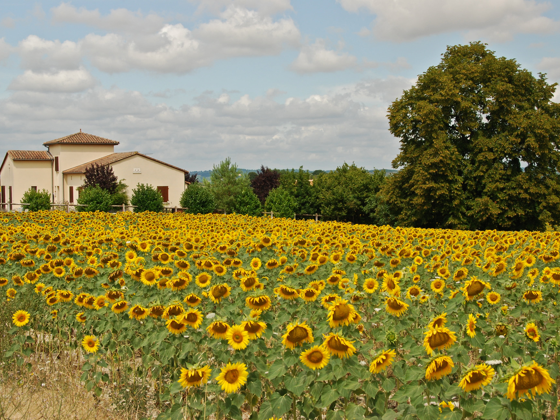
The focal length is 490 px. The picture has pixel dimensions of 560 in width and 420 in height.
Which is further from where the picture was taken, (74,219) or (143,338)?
(74,219)

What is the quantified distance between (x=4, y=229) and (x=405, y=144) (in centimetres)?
2801

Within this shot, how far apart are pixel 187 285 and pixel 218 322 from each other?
140cm

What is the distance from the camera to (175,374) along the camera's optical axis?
160 inches

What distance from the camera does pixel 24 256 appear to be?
692cm

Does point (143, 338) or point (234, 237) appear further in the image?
point (234, 237)

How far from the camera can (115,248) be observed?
25.7 feet

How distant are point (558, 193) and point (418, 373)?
1287 inches

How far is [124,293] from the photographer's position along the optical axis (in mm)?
5116

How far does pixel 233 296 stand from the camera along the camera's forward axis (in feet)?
16.1

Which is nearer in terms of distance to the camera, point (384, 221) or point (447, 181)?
point (447, 181)

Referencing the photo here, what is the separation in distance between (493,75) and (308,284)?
31554mm

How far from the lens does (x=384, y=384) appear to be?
3.19 meters

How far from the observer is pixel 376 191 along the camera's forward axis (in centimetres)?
4514

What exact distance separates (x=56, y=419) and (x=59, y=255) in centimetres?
365

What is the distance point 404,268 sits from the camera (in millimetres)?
5797

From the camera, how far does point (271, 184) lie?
57.9 m

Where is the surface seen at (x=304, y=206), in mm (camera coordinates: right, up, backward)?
(2613, 385, -51742)

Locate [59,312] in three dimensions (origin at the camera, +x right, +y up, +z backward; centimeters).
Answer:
(-238, -111, -521)

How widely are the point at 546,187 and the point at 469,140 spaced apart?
559 centimetres

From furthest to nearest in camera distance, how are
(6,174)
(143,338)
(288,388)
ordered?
(6,174) → (143,338) → (288,388)

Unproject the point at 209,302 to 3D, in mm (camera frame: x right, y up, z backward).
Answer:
(-668, -875, -4592)

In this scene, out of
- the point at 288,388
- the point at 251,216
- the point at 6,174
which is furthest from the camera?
the point at 6,174
